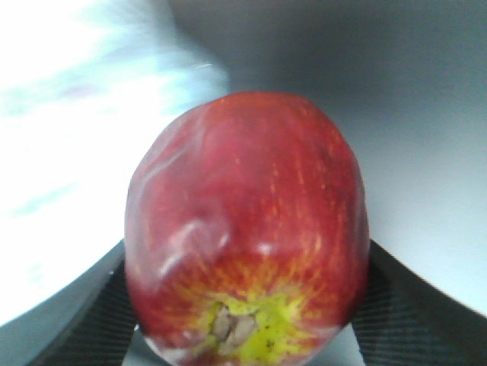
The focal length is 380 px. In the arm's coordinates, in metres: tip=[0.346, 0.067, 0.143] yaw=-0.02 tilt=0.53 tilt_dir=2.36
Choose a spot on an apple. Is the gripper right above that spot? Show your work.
Apple: at (247, 228)
Going straight down, the gripper lands at: (244, 263)
Gap right in the image ≈ 0.015 m
Gap up in the image ≈ 0.018 m
Image right, in the arm's axes = (cos(yaw), sin(yaw)) = (cos(-0.02), sin(-0.02)) = (1.000, -0.020)
Image up, in the arm's axes = (-sin(yaw), cos(yaw)) = (0.020, 1.000)
Move = gap right × image right + gap up × image up = 0.015 × (1.000, -0.020) + 0.018 × (0.020, 1.000) = (0.015, 0.018) m
Goal = tip + move = (0.346, 0.067) + (0.015, 0.018) = (0.361, 0.085) m
Distance to move = √(0.015² + 0.018²) = 0.023 m
Lined up (within 0.02 m)? 0.023 ≥ 0.02, so no
